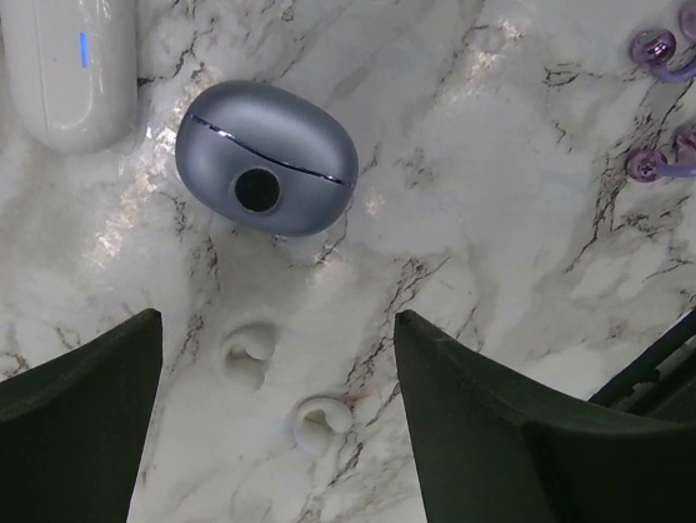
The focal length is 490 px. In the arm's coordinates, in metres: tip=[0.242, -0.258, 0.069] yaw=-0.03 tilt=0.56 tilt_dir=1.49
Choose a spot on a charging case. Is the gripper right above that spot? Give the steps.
Charging case: pixel (66, 4)
Spot straight below the gripper: (279, 263)
Gap right in the image ≈ -0.062 m
Gap up in the image ≈ 0.092 m
Image right, in the arm's axes = (cos(yaw), sin(yaw)) = (cos(-0.03), sin(-0.03)) = (1.000, -0.030)
Image up, in the arm's axes = (-sin(yaw), cos(yaw)) = (0.030, 1.000)
Move = gap right × image right + gap up × image up = -0.062 × (1.000, -0.030) + 0.092 × (0.030, 1.000) = (-0.059, 0.094) m
New position = tip + move = (0.242, -0.258) + (-0.059, 0.094) = (0.183, -0.164) m
Length of the move = √((-0.059)² + 0.094²) = 0.111 m
Lined up (within 0.02 m)? 0.111 ≥ 0.02, so no
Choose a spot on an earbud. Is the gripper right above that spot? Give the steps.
Earbud: pixel (652, 48)
Spot straight below the gripper: (279, 263)
Gap right in the image ≈ 0.131 m
Gap up in the image ≈ 0.082 m
Image right, in the arm's axes = (cos(yaw), sin(yaw)) = (cos(-0.03), sin(-0.03)) = (1.000, -0.030)
Image up, in the arm's axes = (-sin(yaw), cos(yaw)) = (0.030, 1.000)
Move = gap right × image right + gap up × image up = 0.131 × (1.000, -0.030) + 0.082 × (0.030, 1.000) = (0.133, 0.078) m
New position = tip + move = (0.242, -0.258) + (0.133, 0.078) = (0.375, -0.180) m
Length of the move = √(0.133² + 0.078²) = 0.154 m
Lined up (within 0.02 m)? 0.154 ≥ 0.02, so no
